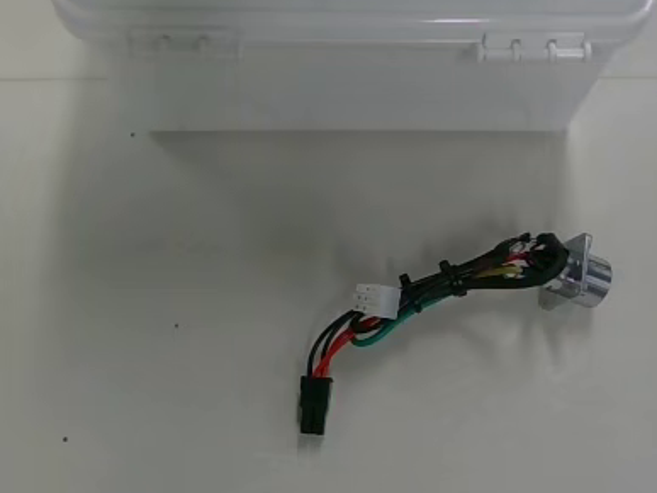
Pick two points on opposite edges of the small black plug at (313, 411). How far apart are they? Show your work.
Actual size ≈ 2.5 cm
Edge pixels: (312, 434), (316, 379)
Size in the image = √((316 − 312)² + (434 − 379)²) = 55 px
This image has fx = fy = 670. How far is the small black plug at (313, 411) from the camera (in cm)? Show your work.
Depth = focal length × actual size ÷ size in the image = 670 × 2.5 ÷ 55 = 30.5 cm
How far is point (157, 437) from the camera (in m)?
0.299
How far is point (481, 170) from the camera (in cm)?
36.8
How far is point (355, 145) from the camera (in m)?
0.369
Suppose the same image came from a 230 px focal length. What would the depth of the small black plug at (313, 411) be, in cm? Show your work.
Depth = focal length × actual size ÷ size in the image = 230 × 2.5 ÷ 55 = 10.5 cm
